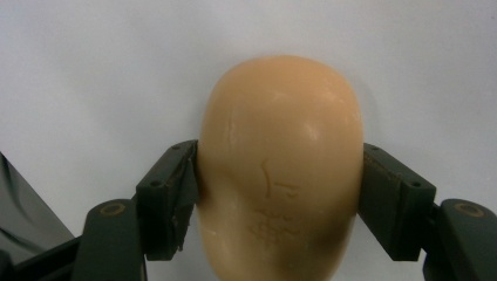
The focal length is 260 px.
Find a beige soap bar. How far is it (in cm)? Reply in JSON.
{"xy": [280, 155], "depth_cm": 7.5}
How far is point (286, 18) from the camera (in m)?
0.104
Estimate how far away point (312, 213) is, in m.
0.078
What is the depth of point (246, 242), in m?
0.081
